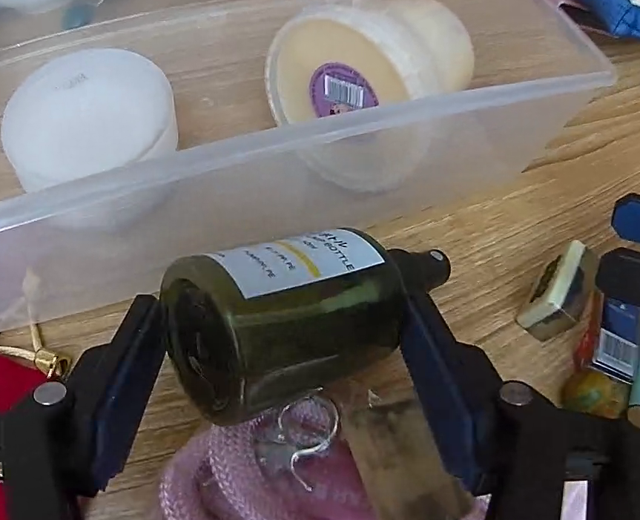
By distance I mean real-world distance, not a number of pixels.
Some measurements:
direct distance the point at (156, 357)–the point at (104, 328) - 2.0 inches
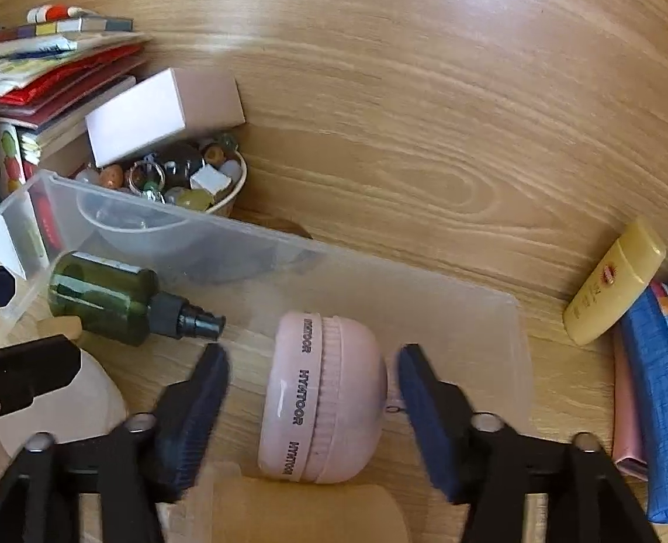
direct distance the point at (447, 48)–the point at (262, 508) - 8.9 inches
